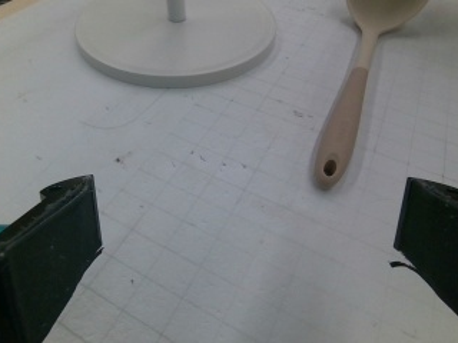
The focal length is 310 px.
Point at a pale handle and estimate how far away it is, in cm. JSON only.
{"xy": [339, 133], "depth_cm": 22.2}
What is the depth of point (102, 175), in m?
0.211
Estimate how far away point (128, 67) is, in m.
0.274
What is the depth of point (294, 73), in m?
0.297
